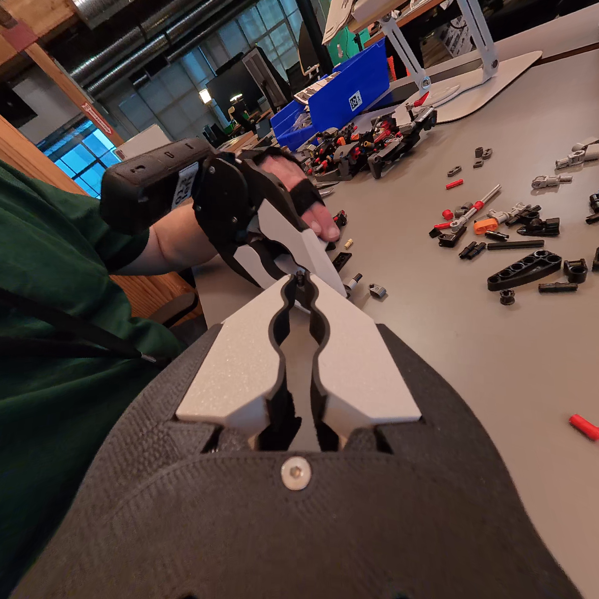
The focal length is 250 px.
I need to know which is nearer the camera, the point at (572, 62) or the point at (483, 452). the point at (483, 452)
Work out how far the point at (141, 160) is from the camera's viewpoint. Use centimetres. 16.3 centimeters
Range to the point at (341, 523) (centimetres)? 4.3 centimeters
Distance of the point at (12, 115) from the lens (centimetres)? 413.1 centimeters
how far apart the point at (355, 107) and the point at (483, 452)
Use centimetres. 82.4 centimeters
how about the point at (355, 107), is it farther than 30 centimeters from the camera yes
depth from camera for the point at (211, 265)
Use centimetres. 48.3 centimeters
